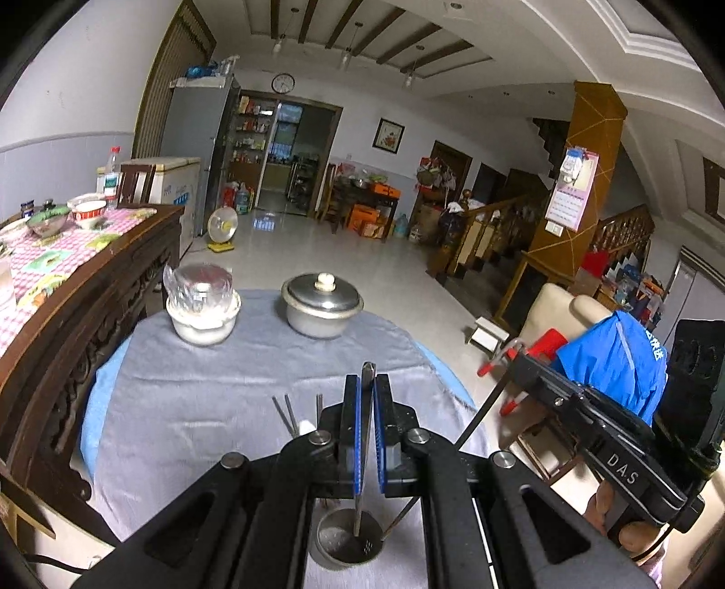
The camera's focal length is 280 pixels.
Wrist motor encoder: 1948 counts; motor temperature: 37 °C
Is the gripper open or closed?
Nearly closed

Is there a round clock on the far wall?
Yes, a round clock hangs on the far wall.

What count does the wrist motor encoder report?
The wrist motor encoder reports 1948 counts.

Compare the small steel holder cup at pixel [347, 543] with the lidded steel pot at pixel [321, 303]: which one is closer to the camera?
The small steel holder cup

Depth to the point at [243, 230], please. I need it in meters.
3.09 m

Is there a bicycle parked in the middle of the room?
No, there is no bicycle in the middle of the room.

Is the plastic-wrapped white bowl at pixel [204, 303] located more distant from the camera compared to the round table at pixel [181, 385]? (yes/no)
Yes

